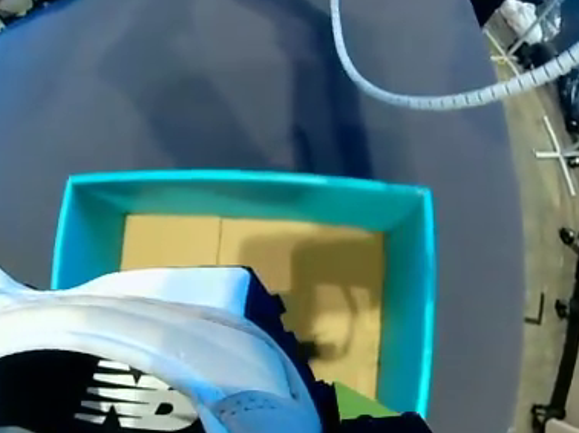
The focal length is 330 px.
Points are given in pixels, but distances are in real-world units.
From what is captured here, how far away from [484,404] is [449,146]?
39.7 cm

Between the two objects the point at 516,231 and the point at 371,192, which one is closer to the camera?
the point at 371,192

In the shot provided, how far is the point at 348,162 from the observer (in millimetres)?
441

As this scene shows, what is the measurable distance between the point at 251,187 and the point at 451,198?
293mm

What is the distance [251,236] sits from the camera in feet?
1.36

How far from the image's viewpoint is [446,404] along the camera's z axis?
1.158 feet

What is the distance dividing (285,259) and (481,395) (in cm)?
34.8

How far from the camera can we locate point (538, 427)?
3.155 feet

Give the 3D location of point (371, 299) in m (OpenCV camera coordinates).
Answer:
(0.104, 0.104, 0.391)

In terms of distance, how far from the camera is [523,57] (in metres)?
1.43

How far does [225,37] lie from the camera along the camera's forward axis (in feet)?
1.67

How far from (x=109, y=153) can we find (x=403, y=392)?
0.52 meters

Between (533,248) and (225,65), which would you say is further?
(533,248)

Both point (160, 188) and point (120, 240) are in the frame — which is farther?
point (120, 240)

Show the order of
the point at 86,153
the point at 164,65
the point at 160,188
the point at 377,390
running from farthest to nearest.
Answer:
the point at 164,65
the point at 86,153
the point at 377,390
the point at 160,188

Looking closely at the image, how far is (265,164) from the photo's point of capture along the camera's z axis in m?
0.44

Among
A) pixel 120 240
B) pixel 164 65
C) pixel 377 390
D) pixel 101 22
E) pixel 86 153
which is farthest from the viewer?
pixel 101 22

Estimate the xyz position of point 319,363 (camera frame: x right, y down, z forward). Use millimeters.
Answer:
(36, 181, 371)

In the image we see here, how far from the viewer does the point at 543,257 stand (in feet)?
3.90

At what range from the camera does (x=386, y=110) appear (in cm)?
46.3

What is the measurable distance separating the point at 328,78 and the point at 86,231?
404mm

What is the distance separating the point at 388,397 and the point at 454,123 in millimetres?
417

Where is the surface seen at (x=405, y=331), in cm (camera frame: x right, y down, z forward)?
(11.7, 11.5, 29.9)
